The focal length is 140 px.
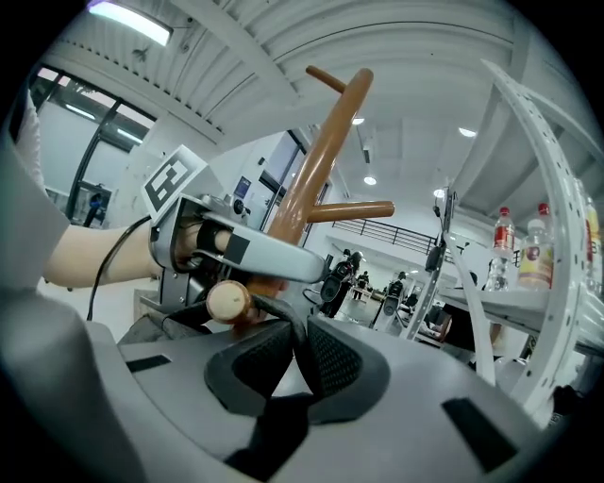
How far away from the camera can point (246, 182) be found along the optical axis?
3034mm

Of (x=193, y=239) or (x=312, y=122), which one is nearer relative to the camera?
(x=193, y=239)

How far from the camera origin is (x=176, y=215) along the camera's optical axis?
0.09 meters

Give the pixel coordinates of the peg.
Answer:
(229, 303)

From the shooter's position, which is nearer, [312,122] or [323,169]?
[323,169]

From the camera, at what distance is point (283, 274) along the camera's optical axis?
100 mm

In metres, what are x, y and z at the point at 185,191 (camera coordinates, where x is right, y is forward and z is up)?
(-0.095, 0.093, 0.043)

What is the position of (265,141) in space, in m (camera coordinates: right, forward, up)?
(-0.877, 2.941, 2.500)

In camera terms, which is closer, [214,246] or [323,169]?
[214,246]

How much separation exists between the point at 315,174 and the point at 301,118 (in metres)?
1.64

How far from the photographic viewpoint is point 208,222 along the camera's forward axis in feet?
0.35

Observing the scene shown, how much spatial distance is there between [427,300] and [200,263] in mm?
741

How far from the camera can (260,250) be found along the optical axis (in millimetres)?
100

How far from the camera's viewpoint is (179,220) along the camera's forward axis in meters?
0.09

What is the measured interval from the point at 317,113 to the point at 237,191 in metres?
2.44

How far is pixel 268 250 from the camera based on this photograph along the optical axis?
0.10 metres

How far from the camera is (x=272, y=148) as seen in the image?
316.9cm

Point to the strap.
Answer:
[288,309]

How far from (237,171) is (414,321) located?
3.53 meters
